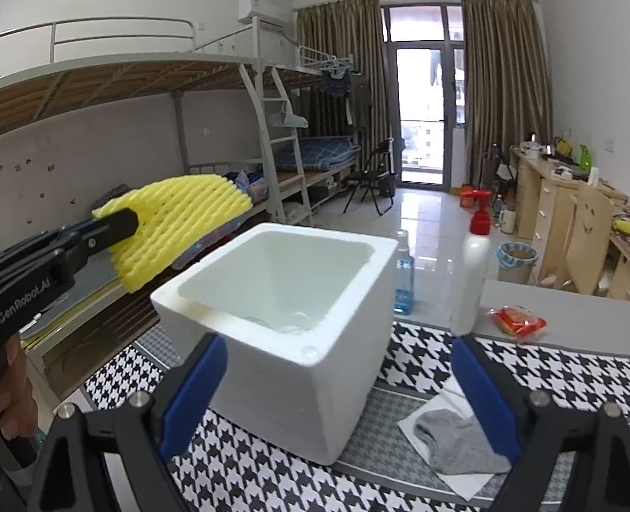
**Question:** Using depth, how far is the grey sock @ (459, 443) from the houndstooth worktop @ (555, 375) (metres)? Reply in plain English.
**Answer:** The straight-line distance between the grey sock @ (459, 443) and the houndstooth worktop @ (555, 375) is 0.18 m.

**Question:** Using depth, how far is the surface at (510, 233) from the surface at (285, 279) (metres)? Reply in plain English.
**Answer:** The straight-line distance between the surface at (510, 233) and the surface at (285, 279) is 2.67 m.

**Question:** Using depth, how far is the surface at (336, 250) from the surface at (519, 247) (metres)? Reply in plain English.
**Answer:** The straight-line distance between the surface at (336, 250) and the surface at (519, 247) is 1.75 m.

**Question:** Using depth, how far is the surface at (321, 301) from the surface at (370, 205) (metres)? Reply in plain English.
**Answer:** The straight-line distance between the surface at (321, 301) and the surface at (370, 205) is 3.06 m.

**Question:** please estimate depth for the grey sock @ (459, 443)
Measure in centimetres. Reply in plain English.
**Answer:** The grey sock @ (459, 443) appears at a camera distance of 22 cm.

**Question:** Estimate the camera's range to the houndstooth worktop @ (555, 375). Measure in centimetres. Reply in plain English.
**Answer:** The houndstooth worktop @ (555, 375) sits 26 cm from the camera.

